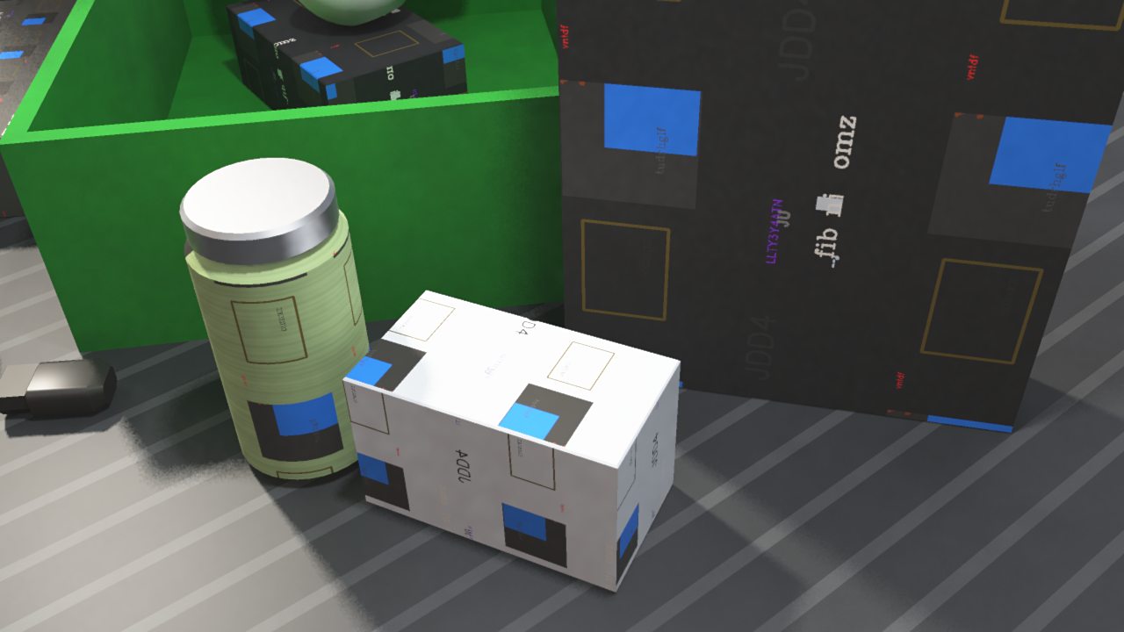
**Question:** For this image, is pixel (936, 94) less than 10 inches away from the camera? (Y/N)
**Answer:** N

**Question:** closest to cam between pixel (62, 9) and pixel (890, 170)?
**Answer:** pixel (890, 170)

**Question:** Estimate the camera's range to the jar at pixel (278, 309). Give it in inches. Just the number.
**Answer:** 16.1

